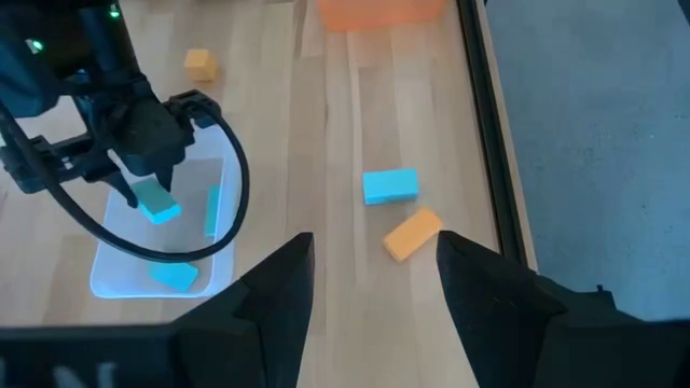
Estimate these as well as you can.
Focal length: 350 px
Give your best guess for how wide the orange block at (417, 230) is. Give it in centimetres. Answer: Roughly 3.0 cm.
